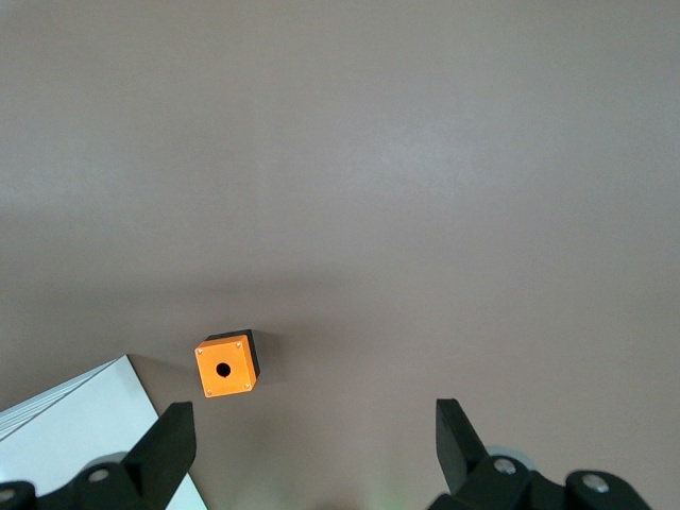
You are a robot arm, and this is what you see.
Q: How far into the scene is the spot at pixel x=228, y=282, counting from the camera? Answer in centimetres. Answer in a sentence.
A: From where the picture was taken, the spot at pixel x=228, y=282 is about 65.2 cm away.
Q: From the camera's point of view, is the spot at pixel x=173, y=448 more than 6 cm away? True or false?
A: true
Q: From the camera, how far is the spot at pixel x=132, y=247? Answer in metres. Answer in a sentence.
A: The z-distance from the camera to the spot at pixel x=132, y=247 is 0.646 m.
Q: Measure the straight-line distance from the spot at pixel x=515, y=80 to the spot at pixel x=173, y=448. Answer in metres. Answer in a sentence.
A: The actual distance between the spot at pixel x=515, y=80 and the spot at pixel x=173, y=448 is close to 0.656 m.
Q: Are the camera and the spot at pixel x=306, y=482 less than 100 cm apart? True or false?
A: true
